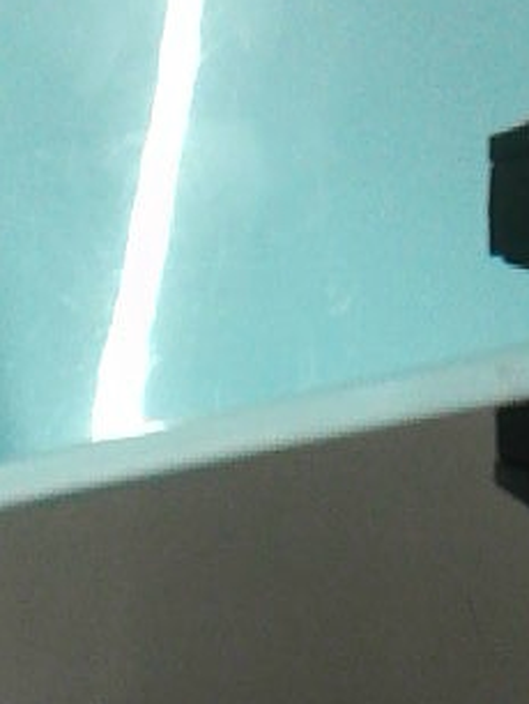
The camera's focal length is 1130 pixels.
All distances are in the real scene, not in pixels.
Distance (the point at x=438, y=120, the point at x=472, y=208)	2 cm
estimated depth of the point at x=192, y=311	21 cm
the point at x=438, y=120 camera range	20 cm
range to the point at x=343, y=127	21 cm
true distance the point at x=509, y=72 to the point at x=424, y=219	3 cm
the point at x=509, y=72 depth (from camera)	20 cm
